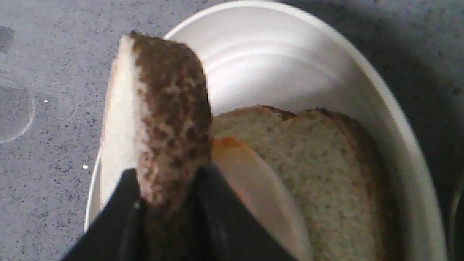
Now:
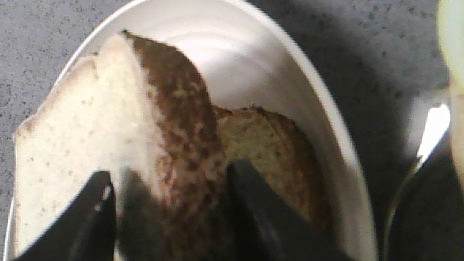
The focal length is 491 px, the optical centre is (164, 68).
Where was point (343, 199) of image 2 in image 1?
[410, 189]
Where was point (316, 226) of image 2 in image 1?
[385, 215]
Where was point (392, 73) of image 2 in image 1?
[450, 72]
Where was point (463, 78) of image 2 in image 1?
out of view
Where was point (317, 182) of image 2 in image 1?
[383, 175]
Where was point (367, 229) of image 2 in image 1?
[435, 214]
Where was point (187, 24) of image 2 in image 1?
[247, 34]
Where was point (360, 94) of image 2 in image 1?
[419, 92]
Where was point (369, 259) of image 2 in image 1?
[438, 241]
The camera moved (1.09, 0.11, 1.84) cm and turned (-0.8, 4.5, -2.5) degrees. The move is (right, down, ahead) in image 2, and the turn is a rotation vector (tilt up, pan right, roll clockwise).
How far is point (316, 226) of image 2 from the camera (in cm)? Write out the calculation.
Same point in image 1: (385, 215)
Lens distortion: small
With the camera's turn undone = (385, 215) rotated by (0.8, -4.5, 2.5) degrees = (333, 212)
Disparity in x = 333 − 316 = 17 px
Pixels from centre = 333 − 164 = 169 px
Depth = (focal length × move right − pixels from centre × move ahead) ÷ disparity = (491 × 1.09 − 169 × 1.84) ÷ 17 = (535.19 − 310.96) ÷ 17 = 224.23 ÷ 17 = 13.2 cm
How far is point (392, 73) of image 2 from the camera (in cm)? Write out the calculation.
Same point in image 1: (450, 72)
Lens distortion: small
With the camera's turn undone = (450, 72) rotated by (0.8, -4.5, 2.5) degrees = (400, 76)
Disparity in x = 400 − 392 = 8 px, too small to triangulate
Depth by eye ≈ 15.3 cm
